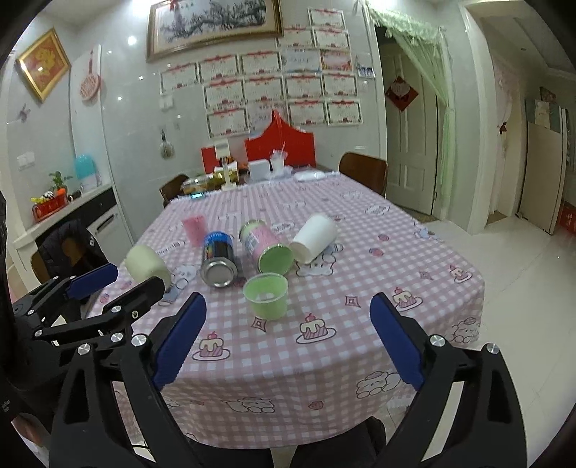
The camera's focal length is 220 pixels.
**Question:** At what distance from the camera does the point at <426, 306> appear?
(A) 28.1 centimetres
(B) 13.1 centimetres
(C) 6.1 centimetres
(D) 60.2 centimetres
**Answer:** (A)

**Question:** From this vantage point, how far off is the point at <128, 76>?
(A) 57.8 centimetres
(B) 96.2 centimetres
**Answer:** (B)

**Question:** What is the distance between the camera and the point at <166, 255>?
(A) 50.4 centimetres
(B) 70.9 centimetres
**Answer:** (A)

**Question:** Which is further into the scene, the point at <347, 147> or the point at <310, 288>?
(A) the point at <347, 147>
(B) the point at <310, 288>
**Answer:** (A)

